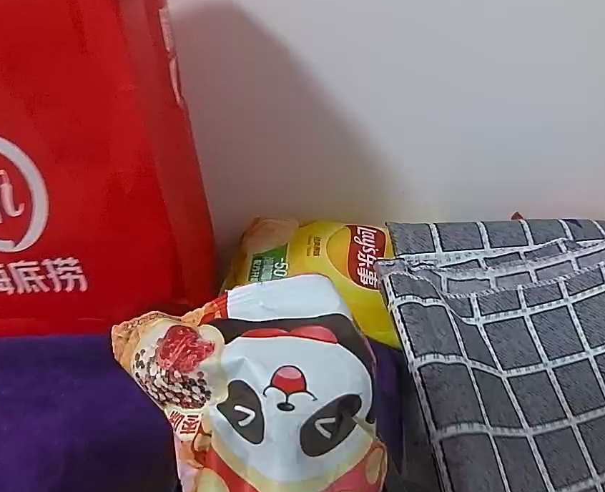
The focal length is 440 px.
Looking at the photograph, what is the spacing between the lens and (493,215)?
1.268 ft

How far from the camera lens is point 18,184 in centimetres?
21.3

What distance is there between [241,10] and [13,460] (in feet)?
1.16

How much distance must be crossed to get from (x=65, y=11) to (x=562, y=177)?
40.7 centimetres

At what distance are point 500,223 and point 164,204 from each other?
24.6 centimetres

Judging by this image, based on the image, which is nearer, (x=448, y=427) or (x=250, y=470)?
(x=250, y=470)

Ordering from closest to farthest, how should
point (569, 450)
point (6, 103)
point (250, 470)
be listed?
point (250, 470)
point (6, 103)
point (569, 450)

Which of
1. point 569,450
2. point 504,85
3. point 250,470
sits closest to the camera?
point 250,470

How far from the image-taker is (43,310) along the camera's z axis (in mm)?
269

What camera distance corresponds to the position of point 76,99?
0.612 feet

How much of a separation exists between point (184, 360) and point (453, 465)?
0.16 metres

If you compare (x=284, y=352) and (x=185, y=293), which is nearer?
(x=284, y=352)

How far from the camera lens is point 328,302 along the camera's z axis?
9.8 cm

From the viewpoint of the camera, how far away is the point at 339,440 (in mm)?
75

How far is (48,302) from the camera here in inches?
10.46

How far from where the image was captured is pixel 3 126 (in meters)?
0.19

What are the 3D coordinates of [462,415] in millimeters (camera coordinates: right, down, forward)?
(82, 82, 200)

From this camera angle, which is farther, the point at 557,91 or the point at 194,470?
the point at 557,91

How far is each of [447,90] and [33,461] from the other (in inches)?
16.06

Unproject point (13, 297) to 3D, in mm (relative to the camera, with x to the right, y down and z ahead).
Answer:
(-204, 28, 263)

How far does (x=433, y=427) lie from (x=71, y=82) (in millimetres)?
245

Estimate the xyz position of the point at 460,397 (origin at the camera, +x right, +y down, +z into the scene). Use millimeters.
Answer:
(84, 75, 209)

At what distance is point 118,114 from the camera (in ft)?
0.63
